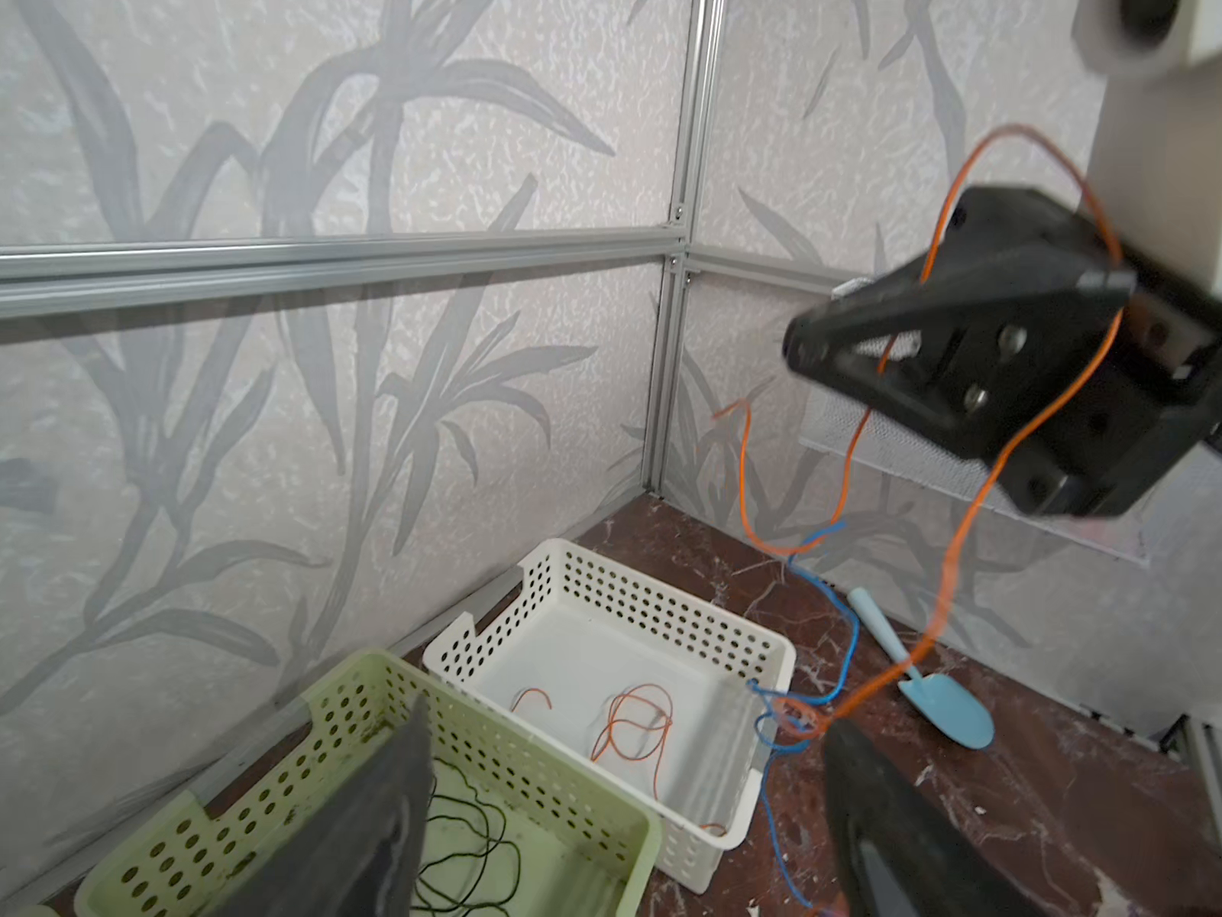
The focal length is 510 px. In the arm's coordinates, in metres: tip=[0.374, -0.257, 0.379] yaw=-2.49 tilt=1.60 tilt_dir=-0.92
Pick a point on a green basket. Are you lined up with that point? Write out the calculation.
Green basket: pixel (586, 835)
Going straight down, the gripper lands: below the picture
Gap right in the picture ≈ -0.007 m
Gap up in the picture ≈ 0.181 m
Picture right, in the arm's axes = (cos(yaw), sin(yaw)) = (cos(-2.49), sin(-2.49)) = (-0.795, -0.606)
Picture up, in the arm's axes = (-sin(yaw), cos(yaw)) = (0.606, -0.795)
Move = gap right × picture right + gap up × picture up = -0.007 × (-0.795, -0.606) + 0.181 × (0.606, -0.795) = (0.115, -0.140) m
Goal = tip + move = (0.374, -0.257) + (0.115, -0.140) = (0.489, -0.397) m
Distance to move = √(0.115² + (-0.140)²) = 0.181 m
Lined up (within 0.02 m)? 0.181 ≥ 0.02, so no
